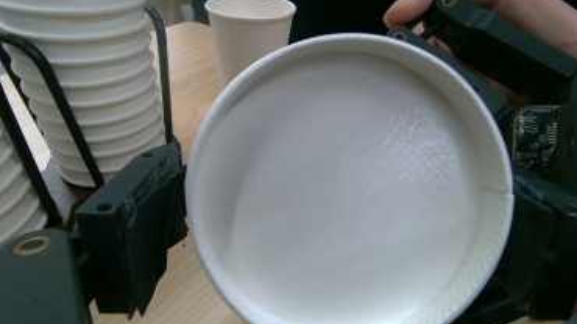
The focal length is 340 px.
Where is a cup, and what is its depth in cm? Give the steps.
Location: (242, 42)
Edge pixels: (214, 42), (290, 25)
Size in pixels = √((290 - 214)² + (42 - 25)²) = 78 px
True size ≈ 7.6 cm
Distance = focal length · true size / size in pixels = 340 · 7.6 / 78 = 33.1 cm
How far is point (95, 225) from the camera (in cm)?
6.4
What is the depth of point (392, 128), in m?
0.077
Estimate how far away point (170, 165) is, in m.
0.086
